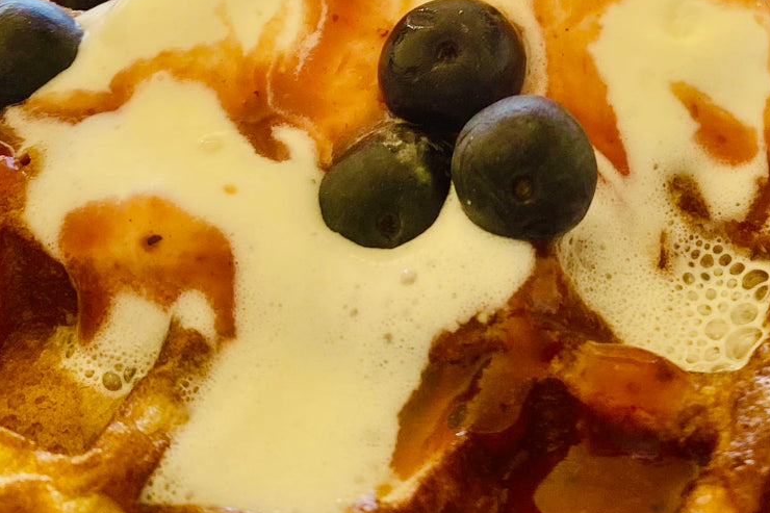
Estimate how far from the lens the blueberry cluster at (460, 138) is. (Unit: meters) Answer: In camera coordinates, the blueberry cluster at (460, 138) has a depth of 0.135m.
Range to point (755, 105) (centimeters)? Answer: The camera sees point (755, 105) at a depth of 14.9cm.
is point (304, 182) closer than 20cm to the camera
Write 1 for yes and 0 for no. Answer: 1
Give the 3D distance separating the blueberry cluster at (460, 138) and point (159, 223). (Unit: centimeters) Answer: Point (159, 223) lies at a distance from the blueberry cluster at (460, 138) of about 2.9cm.
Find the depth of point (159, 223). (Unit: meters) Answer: The distance between the lens and point (159, 223) is 0.139m.
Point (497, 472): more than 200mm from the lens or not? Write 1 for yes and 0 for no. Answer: 0
